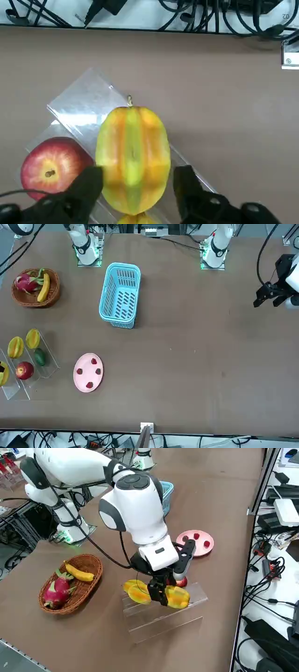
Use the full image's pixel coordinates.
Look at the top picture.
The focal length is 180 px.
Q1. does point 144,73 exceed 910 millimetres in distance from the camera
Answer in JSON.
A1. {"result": false}

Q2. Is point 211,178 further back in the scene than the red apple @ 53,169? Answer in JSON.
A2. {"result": true}

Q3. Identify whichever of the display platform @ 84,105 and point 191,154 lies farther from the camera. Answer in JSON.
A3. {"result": "point 191,154"}

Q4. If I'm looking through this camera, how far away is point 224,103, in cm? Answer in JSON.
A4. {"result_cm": 37.3}

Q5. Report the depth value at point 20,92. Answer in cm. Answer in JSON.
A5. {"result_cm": 35.2}

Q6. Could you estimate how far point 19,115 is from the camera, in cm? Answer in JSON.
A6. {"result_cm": 35.0}

